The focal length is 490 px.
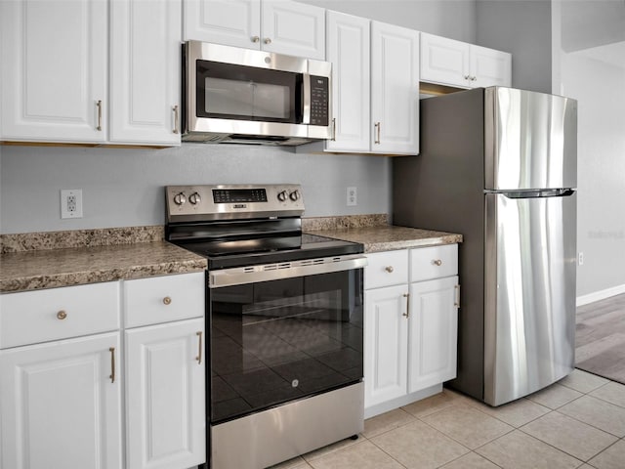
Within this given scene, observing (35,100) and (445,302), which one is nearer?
(35,100)

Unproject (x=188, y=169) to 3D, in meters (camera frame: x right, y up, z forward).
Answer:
(-0.60, 0.32, 2.40)

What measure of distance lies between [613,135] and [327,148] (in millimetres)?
3895

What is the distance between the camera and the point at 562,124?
8.94 feet

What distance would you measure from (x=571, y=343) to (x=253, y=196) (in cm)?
205

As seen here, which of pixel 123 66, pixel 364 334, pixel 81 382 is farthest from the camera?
pixel 364 334

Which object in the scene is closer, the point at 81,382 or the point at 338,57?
the point at 81,382

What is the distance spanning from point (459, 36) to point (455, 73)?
67 centimetres

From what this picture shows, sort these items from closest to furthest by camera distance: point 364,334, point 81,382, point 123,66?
1. point 81,382
2. point 123,66
3. point 364,334

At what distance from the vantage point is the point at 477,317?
8.50ft

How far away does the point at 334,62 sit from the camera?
246 centimetres

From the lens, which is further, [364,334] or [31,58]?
[364,334]

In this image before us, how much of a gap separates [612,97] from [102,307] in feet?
17.0

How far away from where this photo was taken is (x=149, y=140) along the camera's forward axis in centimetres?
200

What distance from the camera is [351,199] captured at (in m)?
2.98

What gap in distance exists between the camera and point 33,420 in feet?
5.11

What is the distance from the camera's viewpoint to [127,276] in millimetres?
1675

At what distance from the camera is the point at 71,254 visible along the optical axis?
196 centimetres

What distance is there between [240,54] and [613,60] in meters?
4.26

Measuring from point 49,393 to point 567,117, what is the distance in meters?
2.80

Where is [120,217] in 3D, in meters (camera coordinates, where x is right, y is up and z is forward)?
(-0.87, 0.08, 2.24)

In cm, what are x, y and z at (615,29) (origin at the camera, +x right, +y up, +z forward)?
(247, 167, 403)

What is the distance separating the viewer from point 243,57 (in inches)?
84.6
